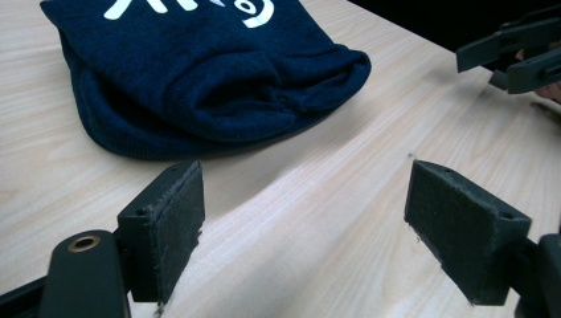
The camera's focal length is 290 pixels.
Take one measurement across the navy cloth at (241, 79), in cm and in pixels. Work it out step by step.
Real size ≈ 19.8 cm
Edges: (72, 79), (365, 79)
Size in pixels = 365 - 72 = 293 px
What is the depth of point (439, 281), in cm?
15.4
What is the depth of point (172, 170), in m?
0.086
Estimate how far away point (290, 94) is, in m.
0.197
